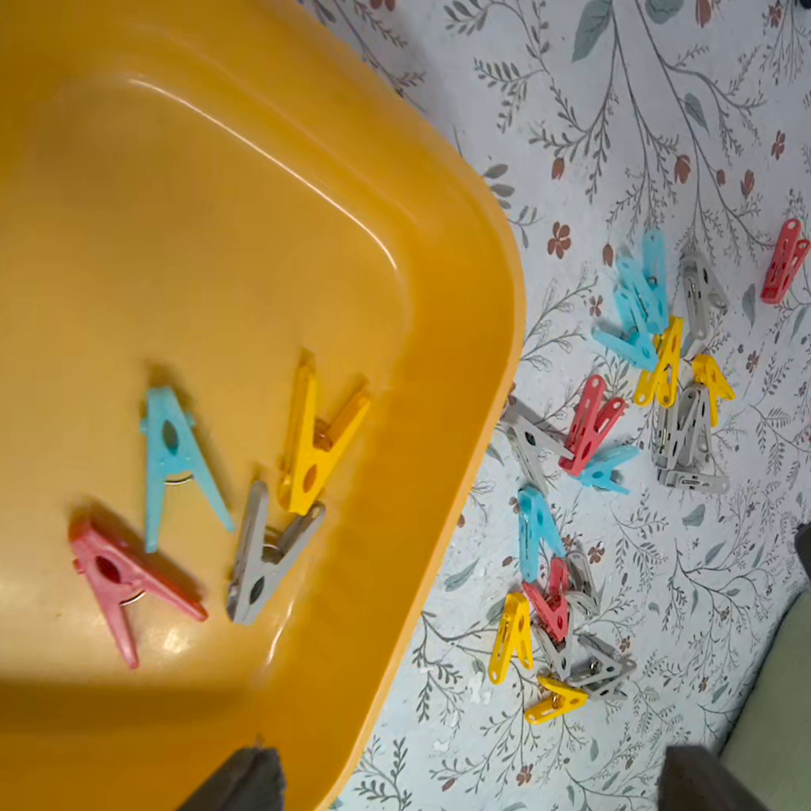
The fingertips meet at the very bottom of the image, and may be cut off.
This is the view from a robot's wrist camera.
- Give the sideways, vertical and forward/back distances from the fingertips to the red peg near [794, 246]. Answer in cm. Leave out the unit. Positive means right and down and forward.
= [23.9, -4.9, 37.4]
- would 20 centimetres of forward travel leave the gripper short of the red clothespin near [119, 578]
= no
- Measure how far the yellow peg near [316, 445] is from the gripper's fingertips. Answer in cm. Leave out the unit.
= 15.4
- How far must the arm move sideways so the gripper is aligned with the red clothespin near [119, 578], in cm? Leave out the unit. Use signs: + is right.
= -12.6
